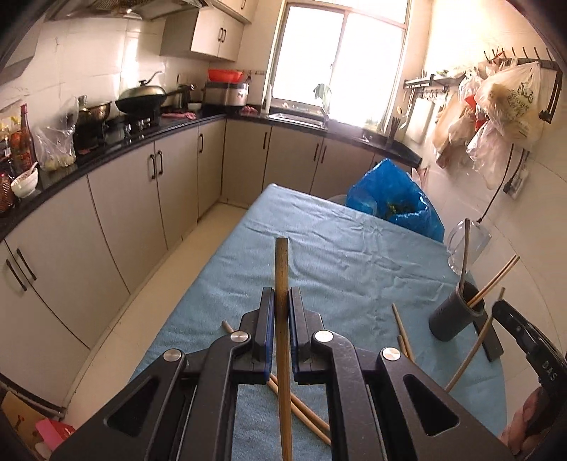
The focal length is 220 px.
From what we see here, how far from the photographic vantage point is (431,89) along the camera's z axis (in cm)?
103.5

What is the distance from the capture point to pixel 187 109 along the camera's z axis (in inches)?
53.25

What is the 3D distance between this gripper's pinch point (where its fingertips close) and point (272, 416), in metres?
0.187

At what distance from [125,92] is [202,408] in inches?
53.25

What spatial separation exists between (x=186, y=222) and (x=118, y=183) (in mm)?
720

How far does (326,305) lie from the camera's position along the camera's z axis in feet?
1.131

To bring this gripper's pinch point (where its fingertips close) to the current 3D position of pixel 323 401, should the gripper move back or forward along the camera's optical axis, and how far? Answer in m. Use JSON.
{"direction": "forward", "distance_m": 0.084}

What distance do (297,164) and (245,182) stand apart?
0.457 m

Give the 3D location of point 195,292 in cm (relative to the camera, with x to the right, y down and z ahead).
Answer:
(-13.3, 8.5, 31.1)

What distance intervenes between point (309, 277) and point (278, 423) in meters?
0.252

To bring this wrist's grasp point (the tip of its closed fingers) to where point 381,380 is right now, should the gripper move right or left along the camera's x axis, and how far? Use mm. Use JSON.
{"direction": "right", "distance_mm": 34}

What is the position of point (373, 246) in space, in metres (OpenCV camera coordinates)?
(0.224, 0.023, 0.501)

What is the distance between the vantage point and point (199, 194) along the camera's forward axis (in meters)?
1.444

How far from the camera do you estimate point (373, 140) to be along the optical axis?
156.6cm

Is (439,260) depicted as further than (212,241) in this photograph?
No

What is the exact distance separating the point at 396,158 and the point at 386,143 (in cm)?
40.2

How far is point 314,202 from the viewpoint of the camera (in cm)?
60.9

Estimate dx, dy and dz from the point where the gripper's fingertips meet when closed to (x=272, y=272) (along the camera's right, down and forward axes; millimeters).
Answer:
(-15, 27, 249)

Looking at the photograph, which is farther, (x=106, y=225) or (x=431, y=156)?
(x=431, y=156)

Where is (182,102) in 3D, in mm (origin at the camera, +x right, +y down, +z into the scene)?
(-780, -1057, 1344)

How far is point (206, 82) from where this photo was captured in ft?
4.127

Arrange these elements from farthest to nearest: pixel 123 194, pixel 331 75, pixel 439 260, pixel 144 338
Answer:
pixel 331 75
pixel 144 338
pixel 123 194
pixel 439 260

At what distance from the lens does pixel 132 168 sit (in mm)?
739

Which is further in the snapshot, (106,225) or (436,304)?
(106,225)

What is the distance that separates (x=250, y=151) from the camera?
5.030ft

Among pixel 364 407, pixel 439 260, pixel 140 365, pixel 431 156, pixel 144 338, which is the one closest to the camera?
pixel 364 407

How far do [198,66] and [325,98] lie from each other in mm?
1198
